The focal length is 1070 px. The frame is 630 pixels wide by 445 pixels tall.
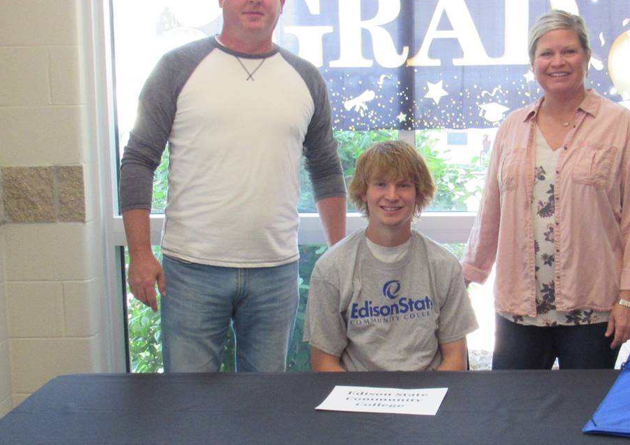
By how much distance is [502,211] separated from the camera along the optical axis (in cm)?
280

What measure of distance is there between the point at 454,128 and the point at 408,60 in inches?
10.3

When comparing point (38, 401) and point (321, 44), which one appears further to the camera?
point (321, 44)

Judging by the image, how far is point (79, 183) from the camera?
3.40 metres

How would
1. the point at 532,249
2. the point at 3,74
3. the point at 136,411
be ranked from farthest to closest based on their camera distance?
the point at 3,74 > the point at 532,249 > the point at 136,411

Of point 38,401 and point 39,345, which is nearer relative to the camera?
point 38,401

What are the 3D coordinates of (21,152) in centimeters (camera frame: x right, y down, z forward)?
(-90, -21, 342)

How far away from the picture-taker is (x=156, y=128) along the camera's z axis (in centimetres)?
290

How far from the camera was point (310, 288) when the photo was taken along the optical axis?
98.3 inches

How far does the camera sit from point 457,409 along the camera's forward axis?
1988 mm

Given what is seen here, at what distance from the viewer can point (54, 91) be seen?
339 cm

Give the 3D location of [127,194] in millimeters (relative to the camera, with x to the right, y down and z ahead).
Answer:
(-493, -72, 2910)

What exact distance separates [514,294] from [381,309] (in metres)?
0.41

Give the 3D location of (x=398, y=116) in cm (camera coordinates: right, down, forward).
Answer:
(27, -34, 344)

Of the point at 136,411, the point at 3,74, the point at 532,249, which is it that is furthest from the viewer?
the point at 3,74

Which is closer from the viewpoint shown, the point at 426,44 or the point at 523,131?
the point at 523,131

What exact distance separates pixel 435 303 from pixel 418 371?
0.85 ft

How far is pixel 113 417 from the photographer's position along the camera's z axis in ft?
6.61

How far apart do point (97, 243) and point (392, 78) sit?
3.55 feet

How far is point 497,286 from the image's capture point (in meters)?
2.79

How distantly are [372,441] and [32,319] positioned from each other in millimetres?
1906

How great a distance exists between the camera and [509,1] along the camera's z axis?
3.39 meters

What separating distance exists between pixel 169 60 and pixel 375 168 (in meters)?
0.74
